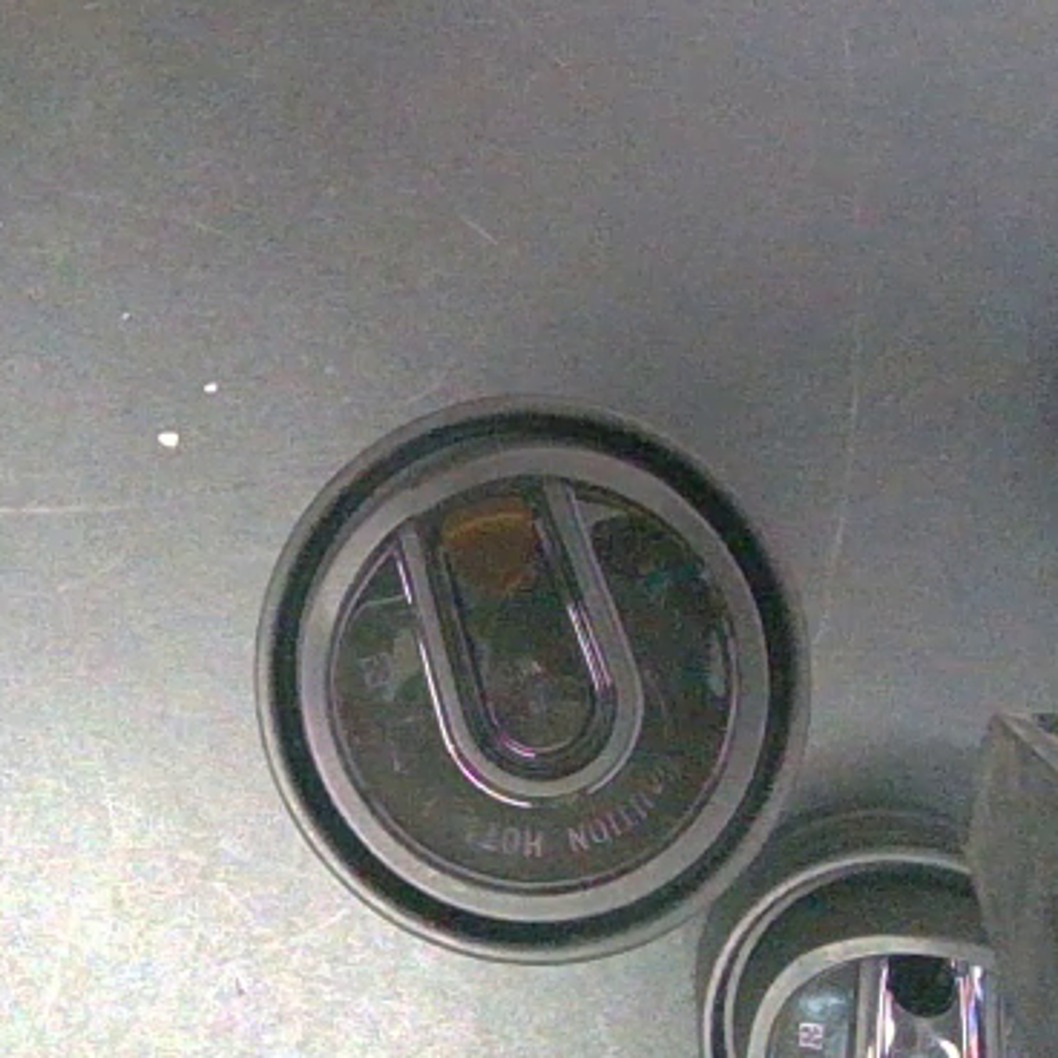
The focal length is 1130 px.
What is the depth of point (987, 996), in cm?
23.0
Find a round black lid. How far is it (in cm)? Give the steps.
Pixel: (533, 530)
Edges: (397, 433), (657, 933)
Size in the image = √((657 − 397)² + (933 − 433)²) = 564 px
Physical size ≈ 8.7 cm
Distance = focal length × physical size ÷ size in the image = 1130 × 8.7 ÷ 564 = 17.4 cm
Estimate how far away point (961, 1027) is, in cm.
23.0
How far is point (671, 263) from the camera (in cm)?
30.2
